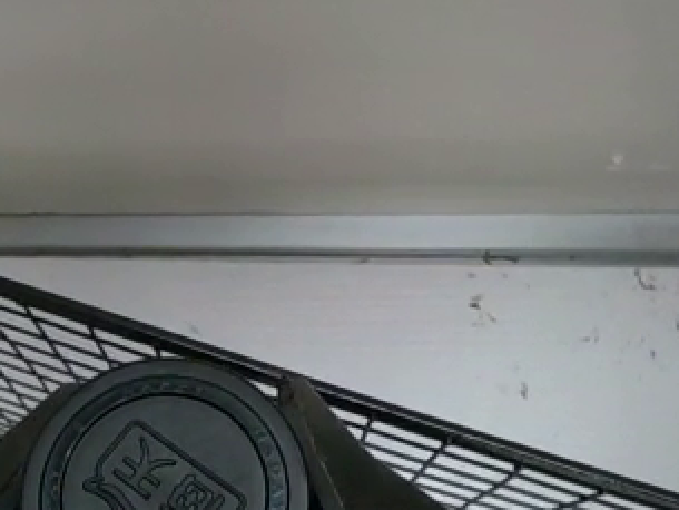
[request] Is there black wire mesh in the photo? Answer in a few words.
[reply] Yes, there is.
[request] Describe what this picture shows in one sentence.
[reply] A round dark lid with raised markings sits in or by a black wire mesh basket, next to a pale surface with dark specks and a grey wall behind it.
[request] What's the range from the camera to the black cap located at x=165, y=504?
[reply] 9.0 cm
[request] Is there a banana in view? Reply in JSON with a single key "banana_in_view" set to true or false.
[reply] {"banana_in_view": false}
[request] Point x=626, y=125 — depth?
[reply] 40.4 cm
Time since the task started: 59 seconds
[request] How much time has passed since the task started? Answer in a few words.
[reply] 59 seconds
